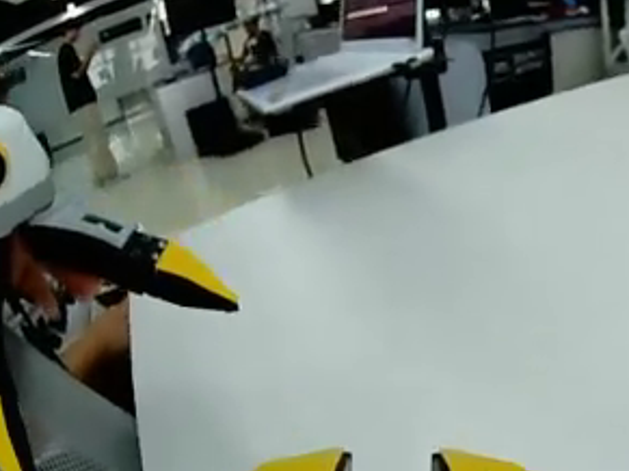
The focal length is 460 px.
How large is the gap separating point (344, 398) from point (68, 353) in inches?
19.90

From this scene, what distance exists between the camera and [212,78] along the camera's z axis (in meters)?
3.566

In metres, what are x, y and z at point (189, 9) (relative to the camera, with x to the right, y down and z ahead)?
(-1.044, -1.738, 3.195)

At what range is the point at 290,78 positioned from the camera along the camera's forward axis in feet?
2.522

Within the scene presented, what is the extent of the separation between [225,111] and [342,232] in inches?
135.04

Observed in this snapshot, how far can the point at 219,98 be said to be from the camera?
3625 mm

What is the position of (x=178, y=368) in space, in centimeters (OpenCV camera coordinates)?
(-10.6, 10.0, 32.9)

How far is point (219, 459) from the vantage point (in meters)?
0.245

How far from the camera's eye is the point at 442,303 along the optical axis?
0.317m

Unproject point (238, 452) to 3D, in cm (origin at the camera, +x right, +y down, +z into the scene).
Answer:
(-4.8, 12.7, 24.6)

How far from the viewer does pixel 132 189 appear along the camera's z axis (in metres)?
3.496

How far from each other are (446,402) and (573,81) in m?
2.389

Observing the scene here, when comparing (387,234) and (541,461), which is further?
(387,234)

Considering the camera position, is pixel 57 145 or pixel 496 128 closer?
pixel 496 128

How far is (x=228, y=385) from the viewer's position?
0.987 ft

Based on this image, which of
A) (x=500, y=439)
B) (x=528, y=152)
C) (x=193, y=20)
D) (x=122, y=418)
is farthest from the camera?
(x=193, y=20)

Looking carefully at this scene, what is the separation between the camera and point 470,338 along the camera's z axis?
0.913ft

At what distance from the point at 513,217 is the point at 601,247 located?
9.4 centimetres

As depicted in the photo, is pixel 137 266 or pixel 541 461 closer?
pixel 541 461

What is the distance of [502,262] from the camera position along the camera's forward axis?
0.338m

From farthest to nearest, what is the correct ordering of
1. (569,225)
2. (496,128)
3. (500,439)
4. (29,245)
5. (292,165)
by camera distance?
(292,165) → (496,128) → (569,225) → (29,245) → (500,439)

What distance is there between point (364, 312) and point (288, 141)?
130.12 inches

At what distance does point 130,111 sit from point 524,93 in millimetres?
4320
